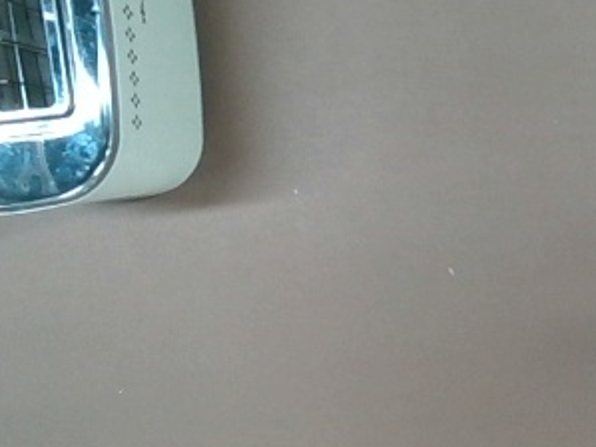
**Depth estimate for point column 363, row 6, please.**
Roughly 23.6 inches.

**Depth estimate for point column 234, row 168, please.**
Roughly 24.9 inches.

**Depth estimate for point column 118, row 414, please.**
Roughly 26.4 inches.

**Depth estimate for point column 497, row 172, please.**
Roughly 23.2 inches.

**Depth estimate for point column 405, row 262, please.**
Roughly 24.0 inches.

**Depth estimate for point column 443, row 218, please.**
Roughly 23.6 inches.

